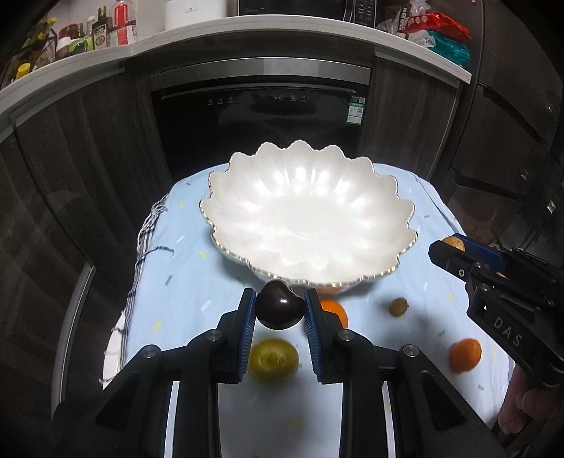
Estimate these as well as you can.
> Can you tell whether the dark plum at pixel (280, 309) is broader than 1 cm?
yes
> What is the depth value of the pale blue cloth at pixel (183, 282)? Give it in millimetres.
246 mm
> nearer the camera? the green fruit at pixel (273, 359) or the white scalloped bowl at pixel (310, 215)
the green fruit
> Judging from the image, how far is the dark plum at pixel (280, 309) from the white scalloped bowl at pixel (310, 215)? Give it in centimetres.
23.0 cm
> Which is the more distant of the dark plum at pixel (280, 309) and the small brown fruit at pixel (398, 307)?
the small brown fruit
